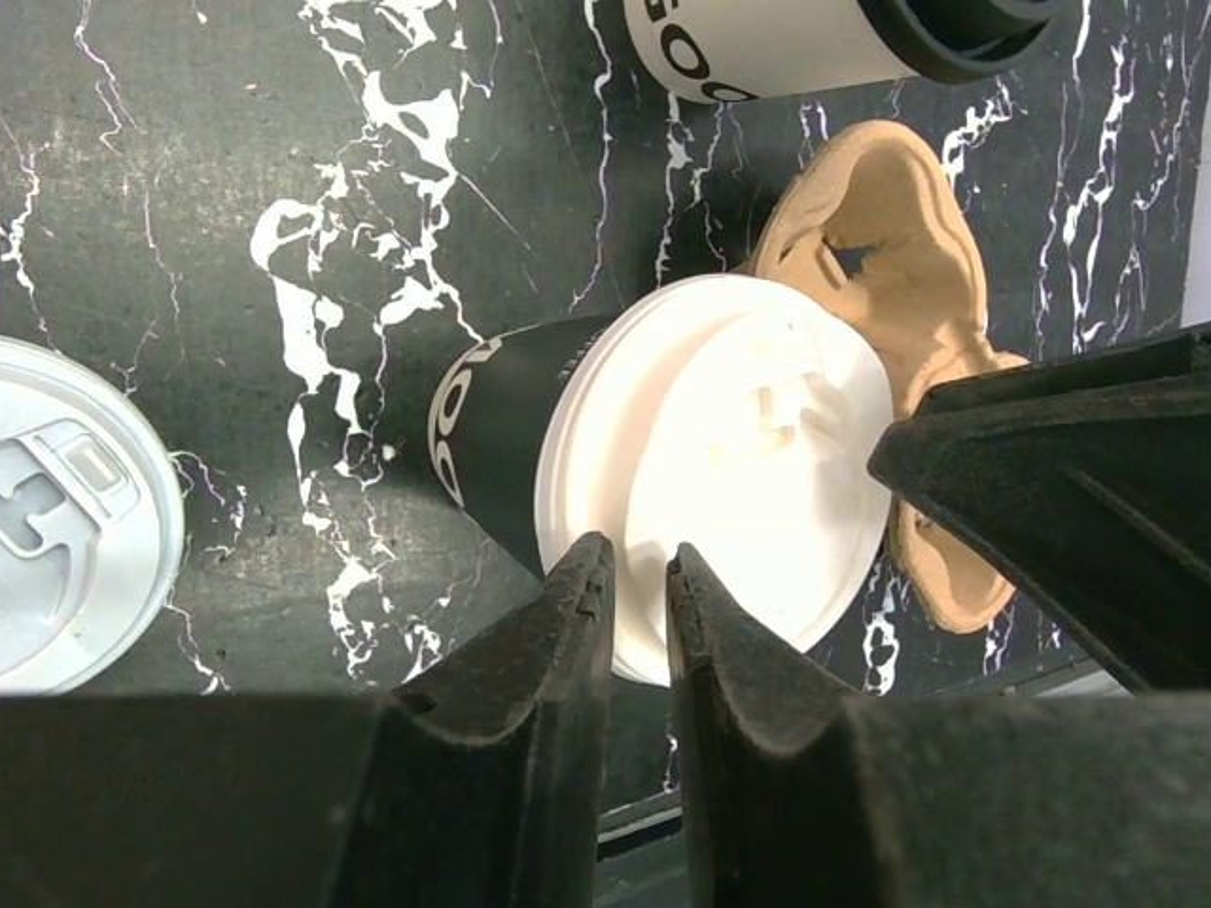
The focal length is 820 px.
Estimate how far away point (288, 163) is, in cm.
21.7
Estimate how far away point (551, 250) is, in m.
0.264
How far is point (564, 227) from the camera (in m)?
0.266
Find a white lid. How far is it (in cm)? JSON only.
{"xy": [19, 490], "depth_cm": 18.1}
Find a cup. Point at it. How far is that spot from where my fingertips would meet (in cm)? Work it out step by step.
Where the fingertips would meet: pixel (636, 559), depth ≈ 14.9 cm
Cup: pixel (721, 48), depth ≈ 24.0 cm
Forward = object depth - fingertip depth = 24.0 - 14.9 = 9.1 cm
Right of the fingertips ≈ 2.4 cm
Down from the fingertips ≈ -13.9 cm
Total distance = √(forward² + right² + down²) = √(9.1² + 2.4² + (-13.9)²) = 16.8 cm
